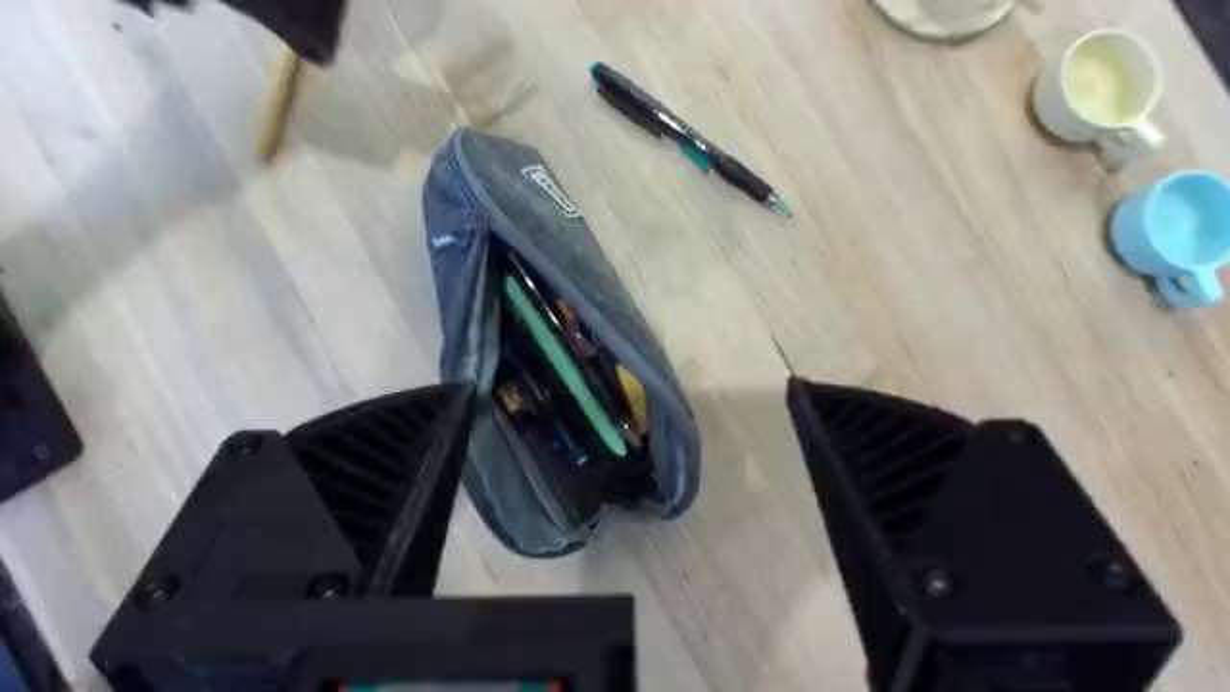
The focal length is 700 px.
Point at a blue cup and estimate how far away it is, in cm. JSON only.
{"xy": [1173, 218], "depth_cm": 39.7}
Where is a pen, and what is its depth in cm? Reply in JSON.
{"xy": [642, 108], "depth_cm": 41.2}
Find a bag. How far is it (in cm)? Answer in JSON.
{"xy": [502, 212], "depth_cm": 32.3}
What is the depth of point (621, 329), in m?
0.33
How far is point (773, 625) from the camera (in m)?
0.41
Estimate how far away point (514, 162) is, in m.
0.37
